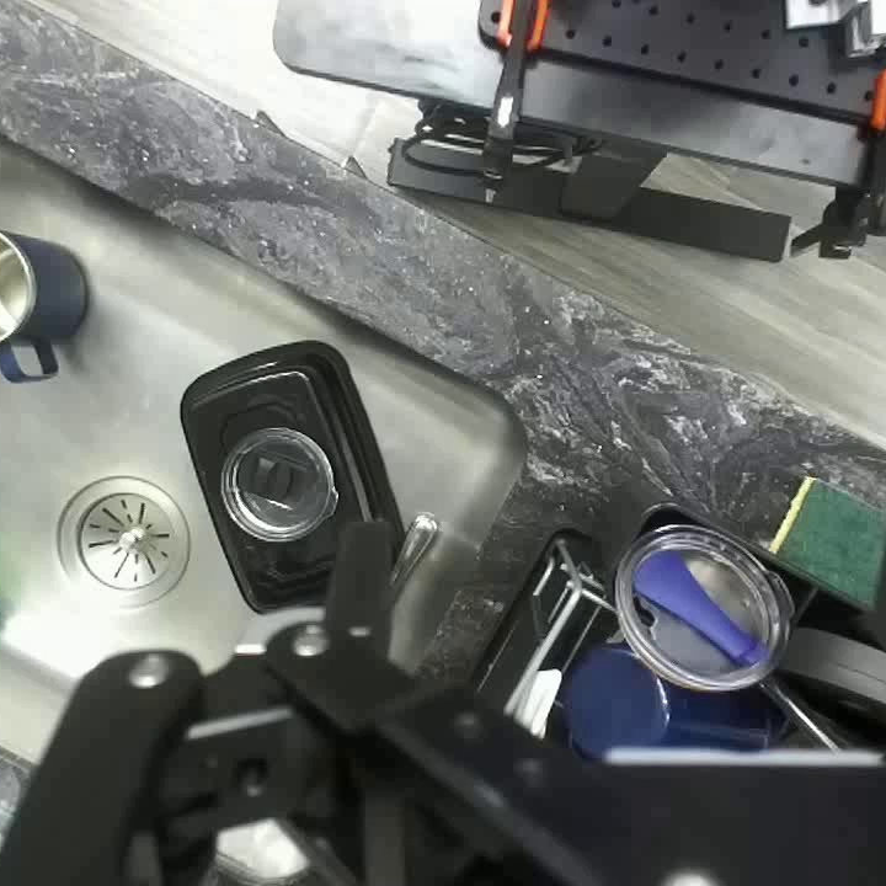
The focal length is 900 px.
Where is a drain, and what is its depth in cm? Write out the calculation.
Location: (121, 527)
Edge pixels: (68, 507), (183, 570)
Size in pixels = √((183 − 68)² + (570 − 507)²) = 131 px
Real size ≈ 11.3 cm
Depth = focal length × real size ÷ size in pixels = 900 × 11.3 ÷ 131 = 77.6 cm
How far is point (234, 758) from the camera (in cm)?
11.2
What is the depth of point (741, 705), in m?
0.49
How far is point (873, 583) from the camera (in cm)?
60.8
